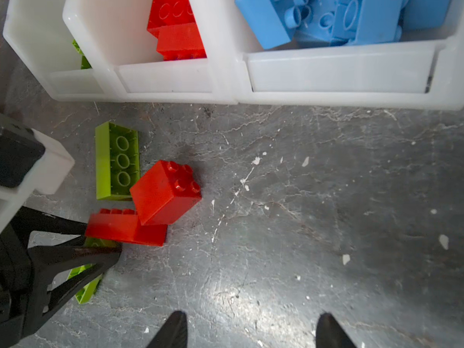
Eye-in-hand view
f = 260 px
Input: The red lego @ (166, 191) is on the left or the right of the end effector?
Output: left
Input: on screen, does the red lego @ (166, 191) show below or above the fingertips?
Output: above
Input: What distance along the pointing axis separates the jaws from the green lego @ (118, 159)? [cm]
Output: 15.3
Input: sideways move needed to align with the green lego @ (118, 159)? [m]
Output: left by 0.128
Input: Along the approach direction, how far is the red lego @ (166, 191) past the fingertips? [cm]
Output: 9.9
